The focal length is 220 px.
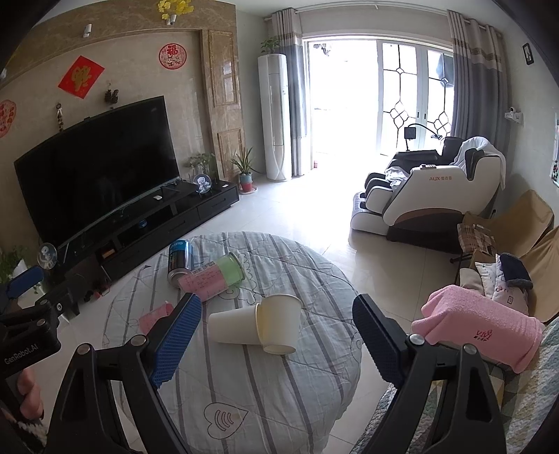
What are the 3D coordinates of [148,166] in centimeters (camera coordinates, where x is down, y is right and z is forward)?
(-62.6, -109.5, 155.0)

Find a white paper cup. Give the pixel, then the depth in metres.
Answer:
(232, 327), 0.315 metres

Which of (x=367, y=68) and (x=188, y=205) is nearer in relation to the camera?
(x=188, y=205)

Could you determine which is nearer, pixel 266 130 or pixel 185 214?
pixel 185 214

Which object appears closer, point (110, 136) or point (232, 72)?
point (110, 136)

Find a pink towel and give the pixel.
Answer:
(479, 325)

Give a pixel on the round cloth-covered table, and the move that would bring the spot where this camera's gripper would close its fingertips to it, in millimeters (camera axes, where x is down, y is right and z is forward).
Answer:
(245, 384), offset (189, -49, 148)

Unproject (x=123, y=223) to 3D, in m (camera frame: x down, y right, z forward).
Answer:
(-0.122, -1.184, 1.372)

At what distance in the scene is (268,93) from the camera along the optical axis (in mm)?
2137

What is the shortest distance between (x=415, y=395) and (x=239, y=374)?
0.316 metres

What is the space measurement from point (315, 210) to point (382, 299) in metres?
1.173

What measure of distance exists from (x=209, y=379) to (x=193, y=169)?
87.48 inches

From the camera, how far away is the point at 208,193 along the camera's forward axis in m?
2.013

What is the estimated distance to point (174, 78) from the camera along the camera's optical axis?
1.468m

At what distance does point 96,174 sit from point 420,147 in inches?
115.96

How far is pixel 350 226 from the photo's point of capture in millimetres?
1809

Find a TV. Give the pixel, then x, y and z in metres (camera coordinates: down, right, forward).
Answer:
[97, 168], at (-0.554, -1.382, 1.180)

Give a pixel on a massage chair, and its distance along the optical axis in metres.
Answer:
(430, 199), 1.256 metres

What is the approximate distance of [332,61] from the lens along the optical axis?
2.257 metres

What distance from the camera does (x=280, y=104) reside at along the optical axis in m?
2.220

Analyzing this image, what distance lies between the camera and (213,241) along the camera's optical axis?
58.7 cm

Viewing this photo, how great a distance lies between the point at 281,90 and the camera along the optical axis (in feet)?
6.940
